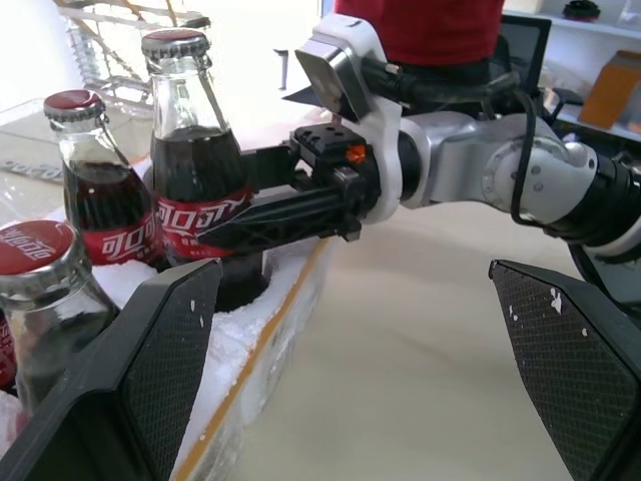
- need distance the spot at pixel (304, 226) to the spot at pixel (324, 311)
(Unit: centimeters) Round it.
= 15
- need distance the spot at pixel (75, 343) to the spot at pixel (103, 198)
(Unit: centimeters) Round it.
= 11
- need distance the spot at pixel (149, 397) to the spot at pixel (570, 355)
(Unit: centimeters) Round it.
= 7
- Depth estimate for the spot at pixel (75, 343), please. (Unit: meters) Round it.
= 0.14
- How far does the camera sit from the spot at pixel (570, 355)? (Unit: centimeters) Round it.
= 7
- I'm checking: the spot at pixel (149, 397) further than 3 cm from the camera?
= Yes
